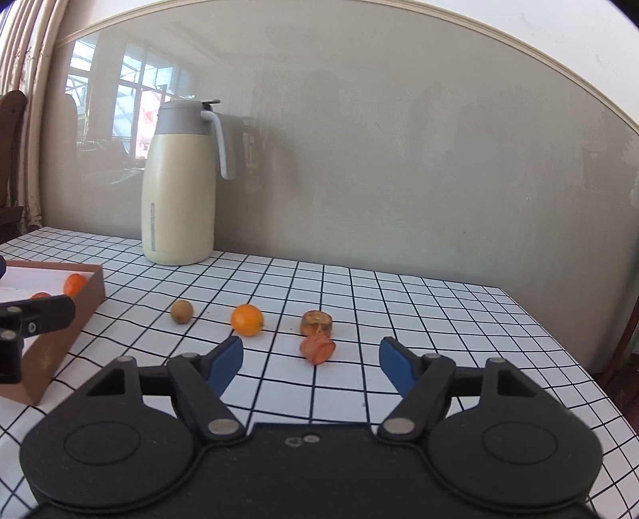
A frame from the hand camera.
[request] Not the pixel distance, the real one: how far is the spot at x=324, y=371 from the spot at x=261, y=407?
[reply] ~7.7 cm
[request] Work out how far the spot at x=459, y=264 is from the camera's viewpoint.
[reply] ~56.0 cm
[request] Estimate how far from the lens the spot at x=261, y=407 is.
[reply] ~21.9 cm
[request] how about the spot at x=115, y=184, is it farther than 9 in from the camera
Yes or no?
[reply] yes
